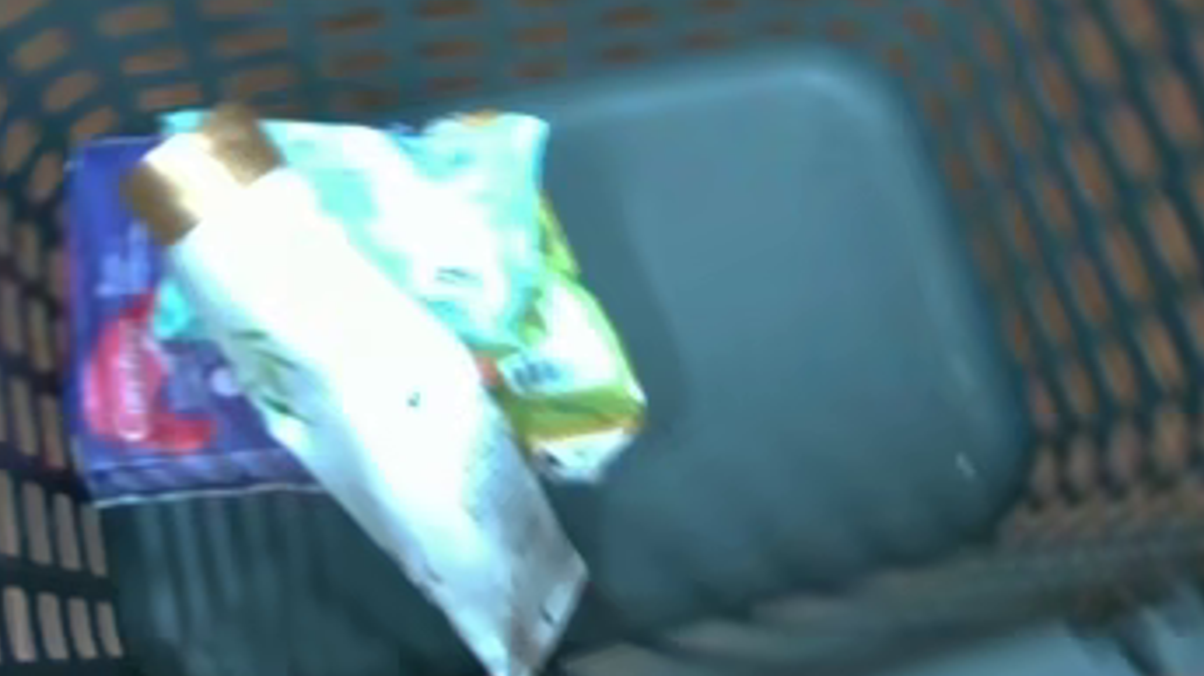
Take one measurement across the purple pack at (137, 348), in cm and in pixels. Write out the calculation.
Real size ≈ 11.8 cm
Edges: (66, 194), (205, 493)
Apparent size = √((205 − 66)² + (493 − 194)²) = 330 px
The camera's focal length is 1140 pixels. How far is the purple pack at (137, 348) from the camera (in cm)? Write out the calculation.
Depth = focal length × real size ÷ apparent size = 1140 × 11.8 ÷ 330 = 40.8 cm
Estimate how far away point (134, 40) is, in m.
0.379
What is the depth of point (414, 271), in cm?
37.8
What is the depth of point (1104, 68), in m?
0.386
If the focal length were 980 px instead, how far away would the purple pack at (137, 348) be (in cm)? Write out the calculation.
Depth = focal length × real size ÷ apparent size = 980 × 11.8 ÷ 330 = 35.0 cm
